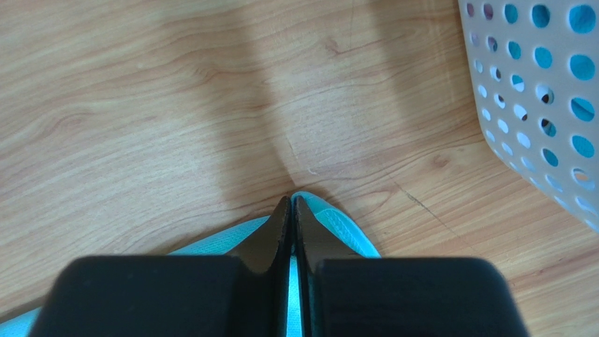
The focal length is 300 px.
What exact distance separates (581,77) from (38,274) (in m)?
0.223

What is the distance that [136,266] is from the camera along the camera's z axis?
3.3 centimetres

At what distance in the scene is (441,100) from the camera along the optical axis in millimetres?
146

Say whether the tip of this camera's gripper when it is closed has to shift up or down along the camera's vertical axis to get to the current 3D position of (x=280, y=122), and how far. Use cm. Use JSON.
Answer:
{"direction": "up", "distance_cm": 3.8}

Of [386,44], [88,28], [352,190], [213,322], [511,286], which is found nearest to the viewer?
[213,322]

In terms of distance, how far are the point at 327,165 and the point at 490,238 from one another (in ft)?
0.397

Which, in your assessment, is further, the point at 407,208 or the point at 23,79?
the point at 407,208

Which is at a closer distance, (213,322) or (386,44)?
(213,322)

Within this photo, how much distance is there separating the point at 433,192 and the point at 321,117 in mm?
78

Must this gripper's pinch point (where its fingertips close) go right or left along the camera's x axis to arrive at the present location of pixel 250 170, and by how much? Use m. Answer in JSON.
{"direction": "left", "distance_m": 0.021}

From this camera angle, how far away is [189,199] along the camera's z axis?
144 mm

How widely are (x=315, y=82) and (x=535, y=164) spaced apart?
0.090m

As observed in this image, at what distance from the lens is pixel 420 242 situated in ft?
0.583

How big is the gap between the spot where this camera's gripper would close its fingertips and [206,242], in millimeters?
48

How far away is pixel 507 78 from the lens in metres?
0.105

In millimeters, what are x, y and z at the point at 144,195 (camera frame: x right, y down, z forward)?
(-70, 13, 139)

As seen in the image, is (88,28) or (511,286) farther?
(511,286)

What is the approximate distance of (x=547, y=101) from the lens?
92mm

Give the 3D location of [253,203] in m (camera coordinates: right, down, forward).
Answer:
(-0.021, 0.018, 0.150)

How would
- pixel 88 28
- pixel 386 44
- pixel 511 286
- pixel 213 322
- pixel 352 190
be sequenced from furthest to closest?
pixel 511 286
pixel 352 190
pixel 386 44
pixel 88 28
pixel 213 322

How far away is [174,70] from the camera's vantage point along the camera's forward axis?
0.122m

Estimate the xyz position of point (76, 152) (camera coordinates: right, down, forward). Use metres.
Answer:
(-0.093, -0.006, 0.127)

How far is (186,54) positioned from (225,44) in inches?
0.63

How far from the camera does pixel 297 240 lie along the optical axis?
9.9 cm

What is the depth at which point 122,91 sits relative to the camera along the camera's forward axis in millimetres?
121

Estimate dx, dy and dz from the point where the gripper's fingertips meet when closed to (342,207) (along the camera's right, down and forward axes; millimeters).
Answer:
(26, 4, 10)

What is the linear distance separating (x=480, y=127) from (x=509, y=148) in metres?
0.034
